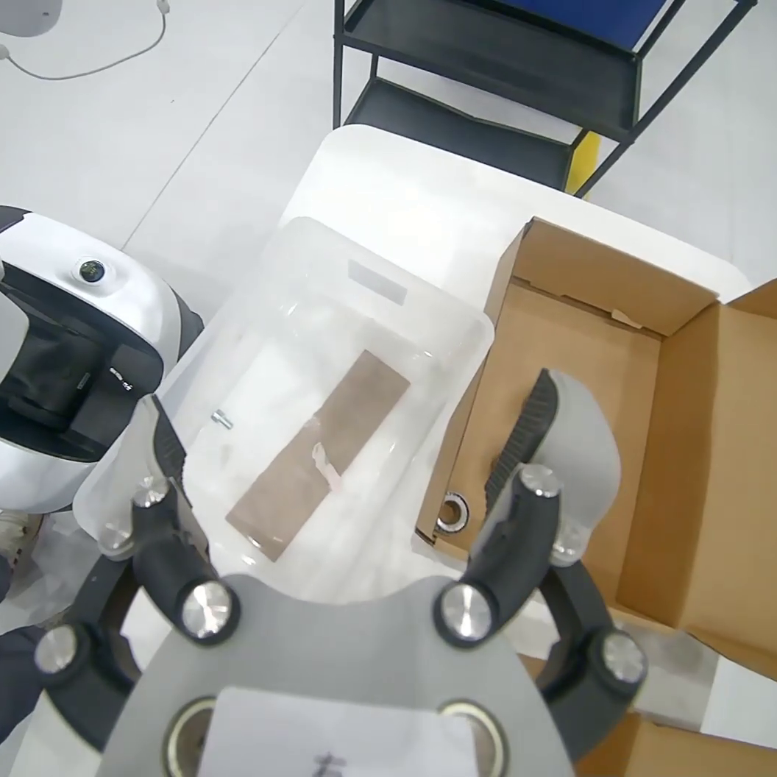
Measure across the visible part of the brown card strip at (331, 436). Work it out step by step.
Actual span ≈ 21.5 cm
Endpoints: (250, 539), (387, 366)
Span in the image = sqrt((387 - 250)^2 + (539 - 366)^2) = 221 px
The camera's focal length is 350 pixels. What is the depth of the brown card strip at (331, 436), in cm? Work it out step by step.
Distance from the camera = focal length * actual span / span in the image = 350 * 21.5 / 221 = 34.0 cm
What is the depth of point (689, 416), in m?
0.329
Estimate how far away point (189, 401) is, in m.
0.348
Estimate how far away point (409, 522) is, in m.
0.335
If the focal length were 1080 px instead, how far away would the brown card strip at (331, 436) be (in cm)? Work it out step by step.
Distance from the camera = focal length * actual span / span in the image = 1080 * 21.5 / 221 = 105.1 cm
